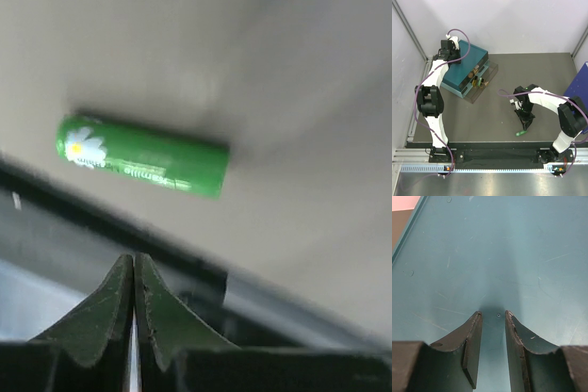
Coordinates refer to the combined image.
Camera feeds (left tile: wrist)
Question: Compute the depth of the green tube at x=143, y=154 in camera coordinates.
Answer: about 168 mm

Question: Compute the depth of point x=272, y=146 in camera coordinates.
Answer: about 163 mm

Question: Compute the depth of point x=248, y=175 in camera coordinates.
Answer: about 180 mm

Question: Compute the depth of point x=65, y=168 in camera coordinates.
Answer: about 206 mm

Question: Compute the depth of point x=148, y=187 in camera coordinates.
Answer: about 204 mm

Question: Compute the depth of point x=309, y=172 in camera coordinates.
Answer: about 170 mm

Question: Could you work out the distance between the green tube at x=143, y=154 and point x=272, y=146?
Answer: about 50 mm

Question: Camera-to-point x=265, y=5 range?
Answer: about 117 mm

